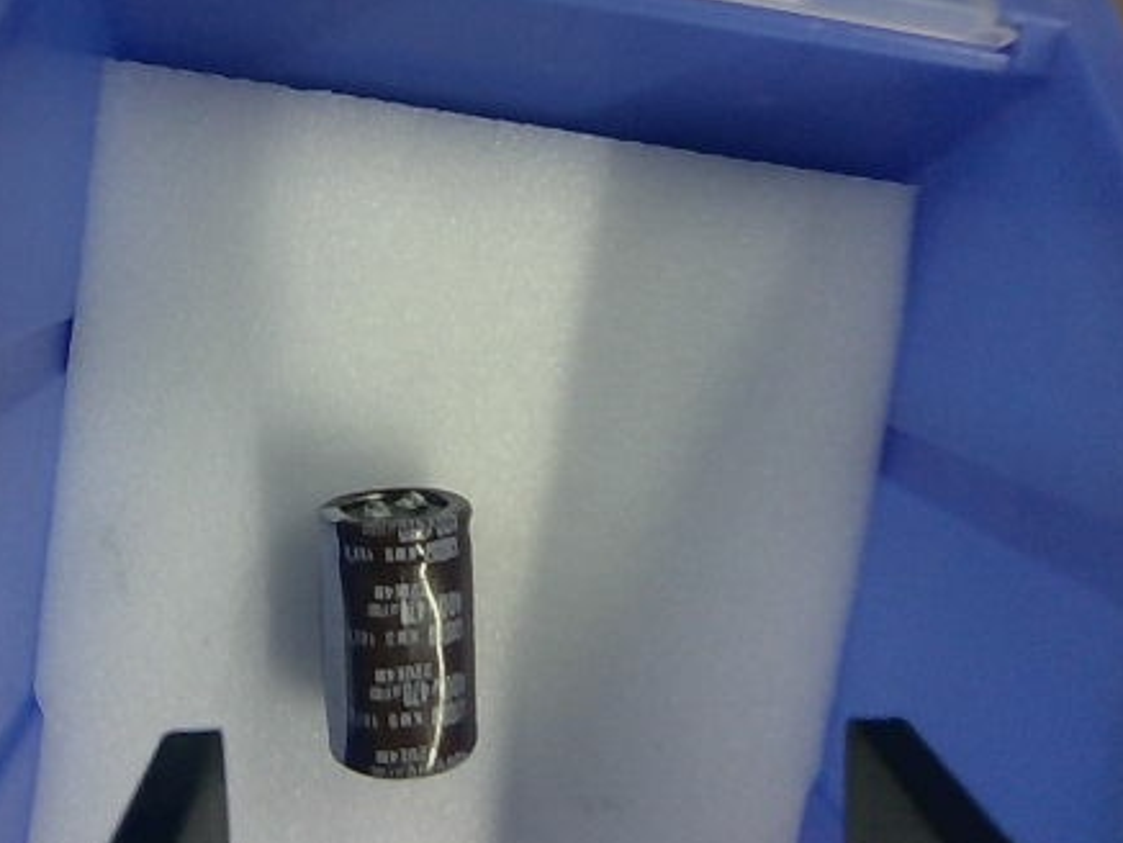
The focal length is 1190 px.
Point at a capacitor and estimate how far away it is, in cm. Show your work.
Pixel: (397, 571)
Edge pixels: (398, 489), (398, 777)
Span in the image = 777 - 489 = 288 px
Actual span: about 5.5 cm
Distance = focal length * actual span / span in the image = 1190 * 5.5 / 288 = 22.7 cm
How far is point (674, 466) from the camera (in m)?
0.259
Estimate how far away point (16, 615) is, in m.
0.231
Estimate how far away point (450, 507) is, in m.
0.236
